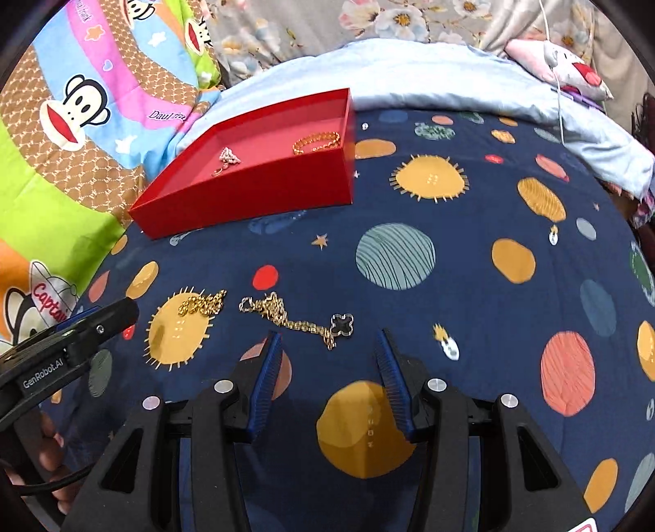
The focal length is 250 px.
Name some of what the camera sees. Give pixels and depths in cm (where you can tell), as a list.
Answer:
- black clover charm (342, 325): 13.6 cm
- chunky gold chain (203, 305)
- gold cuff (317, 141): 28.6 cm
- red box (254, 196): 19.0 cm

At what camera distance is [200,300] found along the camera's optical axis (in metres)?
0.170

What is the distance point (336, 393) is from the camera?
0.374 ft

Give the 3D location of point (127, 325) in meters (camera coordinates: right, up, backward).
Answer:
(-0.129, -0.032, -0.122)

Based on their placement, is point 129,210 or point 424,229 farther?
point 129,210

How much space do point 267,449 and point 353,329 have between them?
0.079 metres

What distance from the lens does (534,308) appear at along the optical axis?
110 millimetres

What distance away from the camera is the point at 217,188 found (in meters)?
0.183

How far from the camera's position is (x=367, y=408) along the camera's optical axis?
106mm

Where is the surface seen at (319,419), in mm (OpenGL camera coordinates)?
(-4, -69, -107)

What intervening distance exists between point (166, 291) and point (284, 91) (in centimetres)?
47.2

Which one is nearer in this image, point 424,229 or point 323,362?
point 323,362

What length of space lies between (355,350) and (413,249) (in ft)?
0.241

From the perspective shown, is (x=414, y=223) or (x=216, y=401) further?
(x=414, y=223)

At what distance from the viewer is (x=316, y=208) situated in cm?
19.7

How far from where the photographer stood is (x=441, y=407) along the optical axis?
65mm

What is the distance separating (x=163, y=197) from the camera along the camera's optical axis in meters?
0.192

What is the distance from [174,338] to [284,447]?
0.112m
